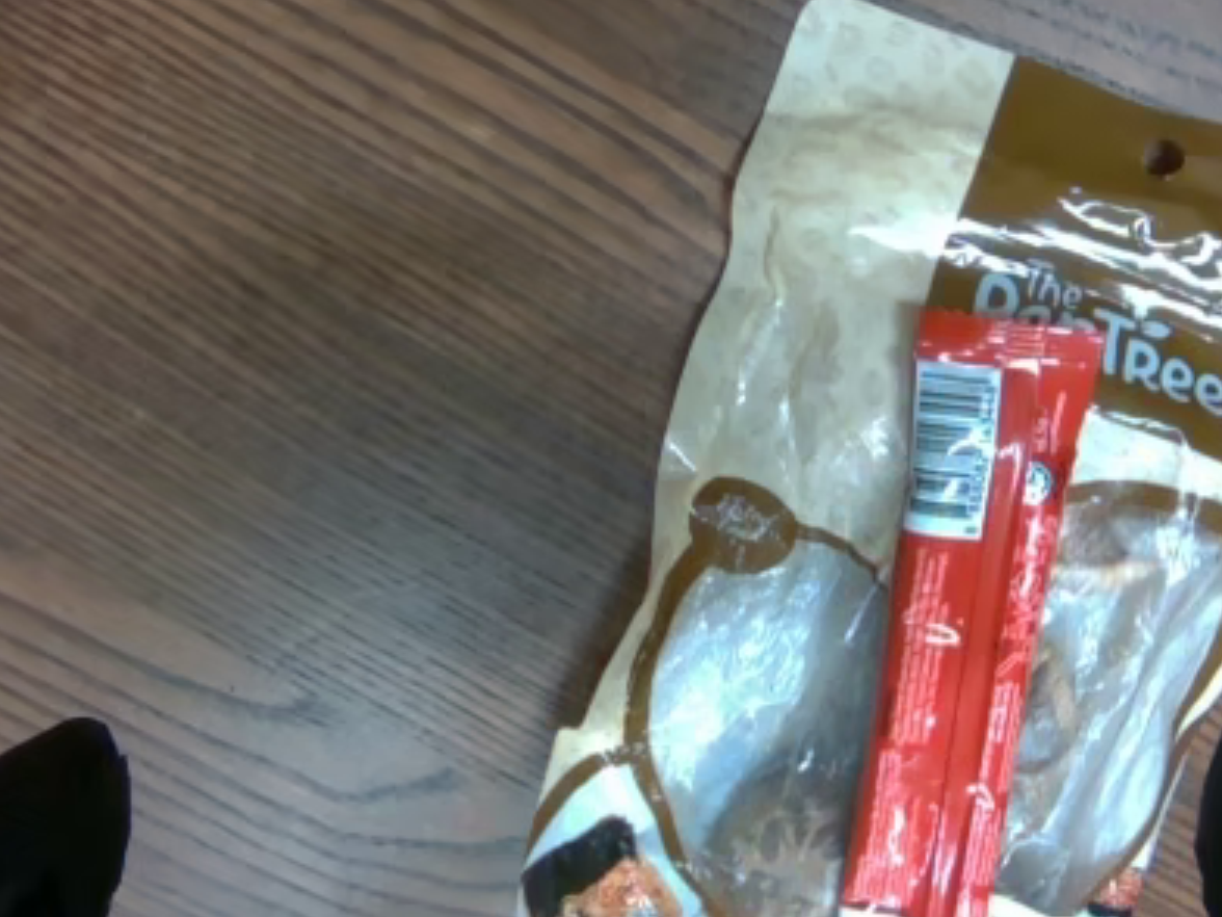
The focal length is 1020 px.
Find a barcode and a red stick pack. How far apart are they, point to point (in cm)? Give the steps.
Barcode: at (952, 450), depth ≈ 18.9 cm
Red stick pack: at (1002, 372), depth ≈ 18.7 cm
Gap in the image plane ≈ 1.7 cm
Depth gap = 18.9 - 18.7 = 0.2 cm
Total distance = √(gap in the image plane² + depth gap²) = √(1.7² + 0.2²) = 1.7 cm
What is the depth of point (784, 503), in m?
0.213
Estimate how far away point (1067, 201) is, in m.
0.197
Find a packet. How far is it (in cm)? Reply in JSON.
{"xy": [961, 182], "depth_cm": 19.8}
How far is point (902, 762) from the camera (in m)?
0.201
